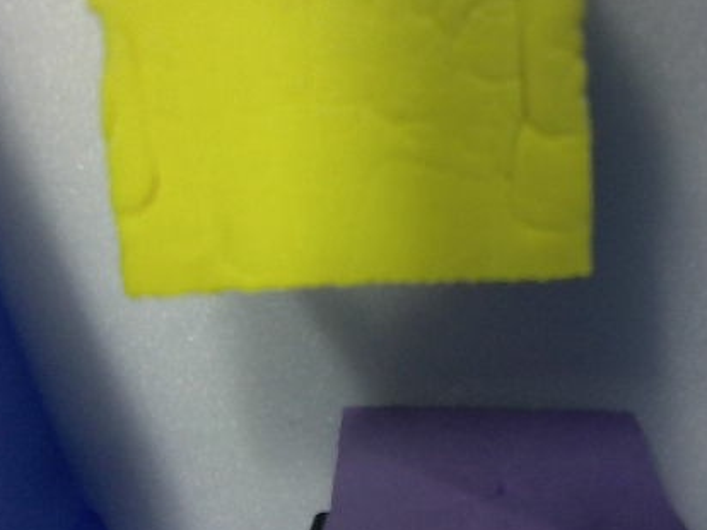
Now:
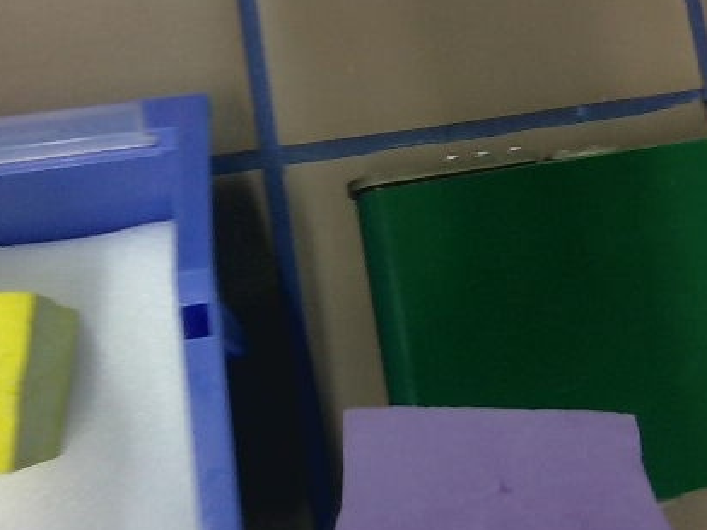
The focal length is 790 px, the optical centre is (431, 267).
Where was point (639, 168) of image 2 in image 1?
out of view
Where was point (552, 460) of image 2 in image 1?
moved
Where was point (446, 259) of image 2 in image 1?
out of view
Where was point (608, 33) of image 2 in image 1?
out of view
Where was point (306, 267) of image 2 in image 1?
out of view
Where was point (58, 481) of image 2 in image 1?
hidden
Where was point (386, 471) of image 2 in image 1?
moved
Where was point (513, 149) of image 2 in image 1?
out of view
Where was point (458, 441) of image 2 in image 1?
moved
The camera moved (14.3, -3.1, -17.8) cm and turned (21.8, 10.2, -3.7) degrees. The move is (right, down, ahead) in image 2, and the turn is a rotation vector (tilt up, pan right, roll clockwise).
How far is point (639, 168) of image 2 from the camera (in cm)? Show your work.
Match in image 1: out of view, so can't triangulate
Depth by eye ≈ 35.0 cm
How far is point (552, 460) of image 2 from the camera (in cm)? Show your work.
Match in image 1: it moved, so can't triangulate
Depth by eye ≈ 14.2 cm
